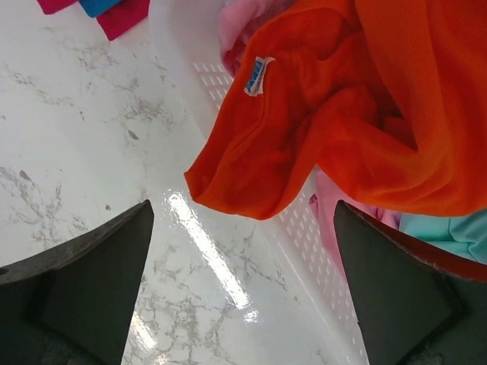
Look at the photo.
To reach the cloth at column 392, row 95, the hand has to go right.
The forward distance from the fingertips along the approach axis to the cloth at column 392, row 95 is 60 millimetres.
